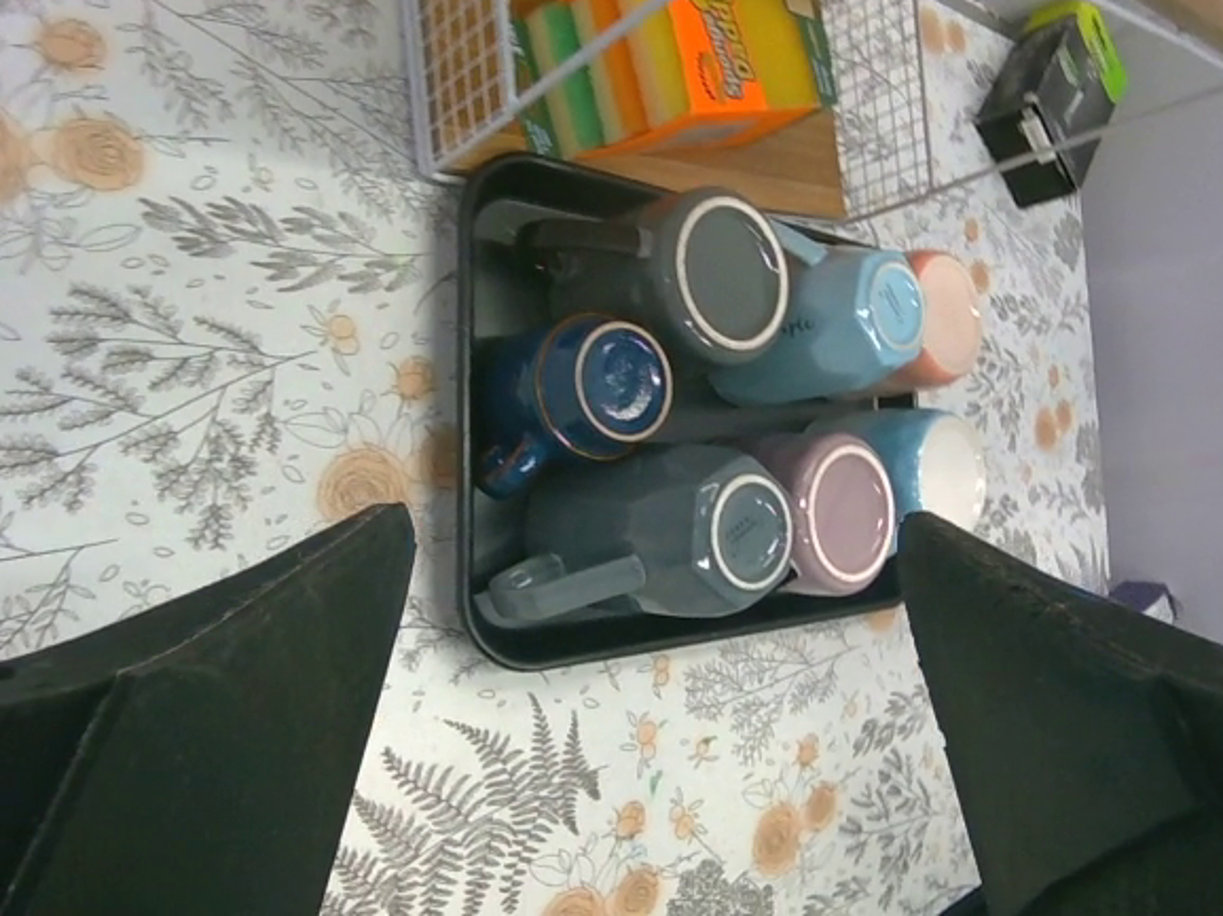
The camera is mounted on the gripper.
**Question:** Asked which side of the light blue mug at pixel [853, 316] the dark blue mug at pixel [580, 386] is on, which answer would be the truth, right or left?
**Answer:** left

**Question:** If something were placed exactly halfway between the purple mug at pixel [834, 479] and the dark blue mug at pixel [580, 386], would it appear to the right of the purple mug at pixel [834, 479]?
**Answer:** no

